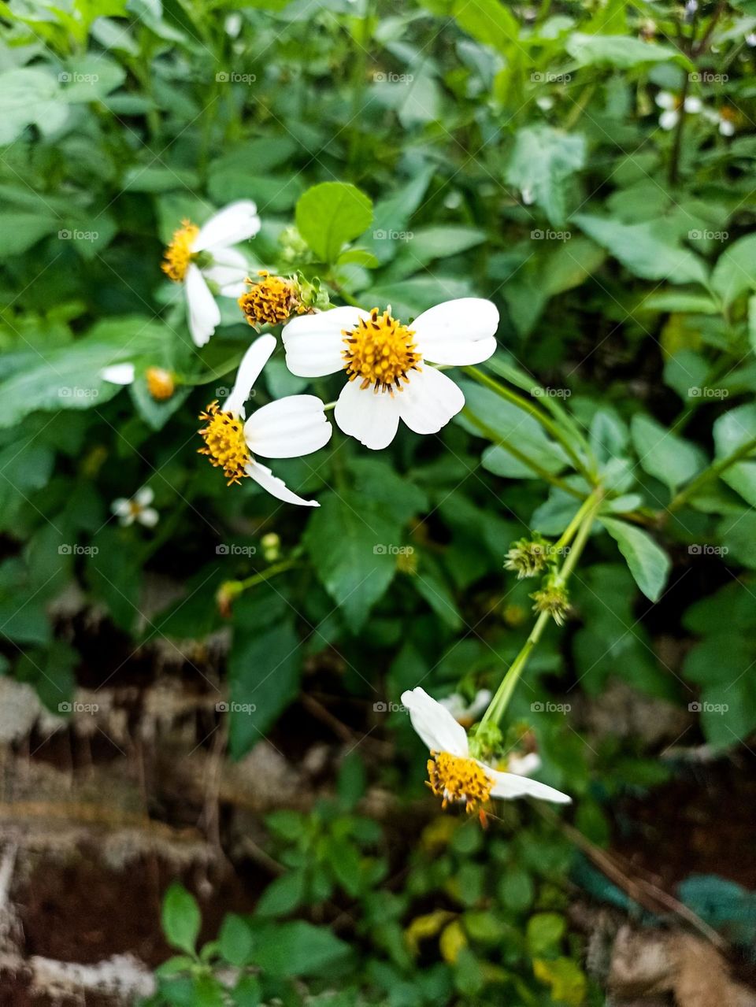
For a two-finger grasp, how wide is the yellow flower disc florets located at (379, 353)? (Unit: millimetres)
Around 11 mm across.
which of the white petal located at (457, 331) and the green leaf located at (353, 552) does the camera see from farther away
The green leaf is deeper.
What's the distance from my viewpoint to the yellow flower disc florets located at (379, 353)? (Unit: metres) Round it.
It's about 0.14 m away.
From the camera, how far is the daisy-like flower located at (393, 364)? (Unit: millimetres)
135 mm or so.
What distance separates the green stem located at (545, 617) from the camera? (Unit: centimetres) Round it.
Depth: 15 cm.
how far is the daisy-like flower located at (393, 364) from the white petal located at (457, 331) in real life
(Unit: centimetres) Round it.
approx 1 cm
